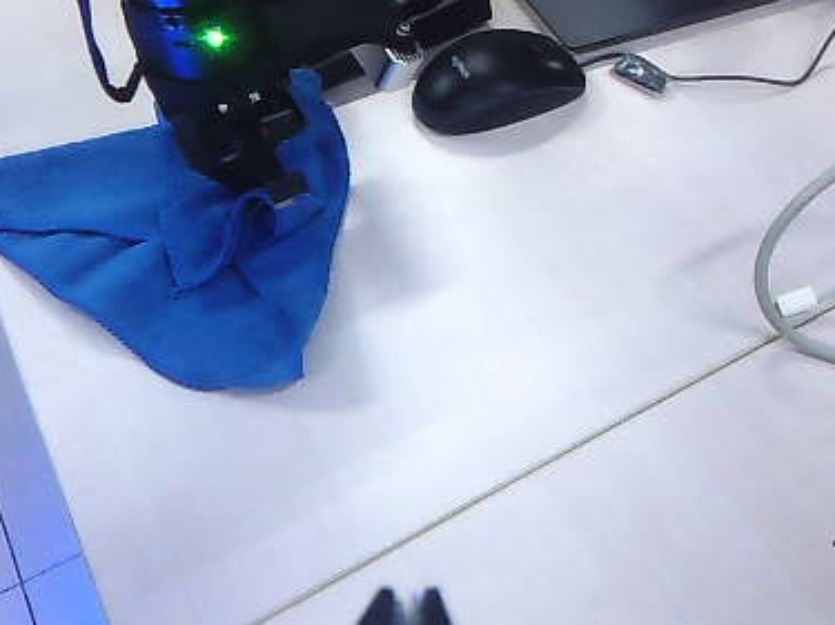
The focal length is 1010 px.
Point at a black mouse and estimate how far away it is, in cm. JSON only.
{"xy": [495, 78], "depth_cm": 60.0}
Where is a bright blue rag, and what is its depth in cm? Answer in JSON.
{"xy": [208, 276], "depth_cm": 51.2}
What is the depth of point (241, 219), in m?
0.514
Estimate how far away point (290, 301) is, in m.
0.508
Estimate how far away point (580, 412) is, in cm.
49.6
